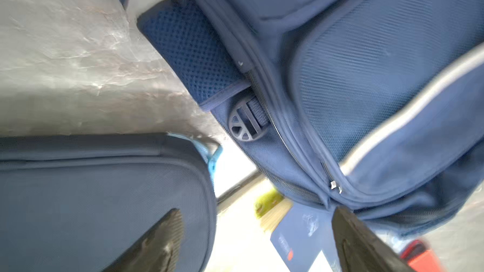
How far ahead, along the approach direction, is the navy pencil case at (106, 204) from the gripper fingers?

0.020 meters.

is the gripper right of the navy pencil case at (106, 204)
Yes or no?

Yes.

